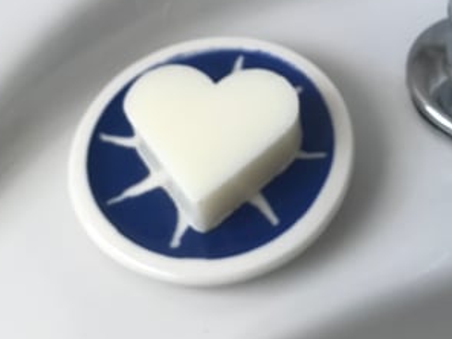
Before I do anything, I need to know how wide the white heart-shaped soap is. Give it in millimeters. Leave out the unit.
59

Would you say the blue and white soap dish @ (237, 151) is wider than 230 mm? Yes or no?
No

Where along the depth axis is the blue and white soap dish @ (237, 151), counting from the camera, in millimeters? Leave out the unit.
489

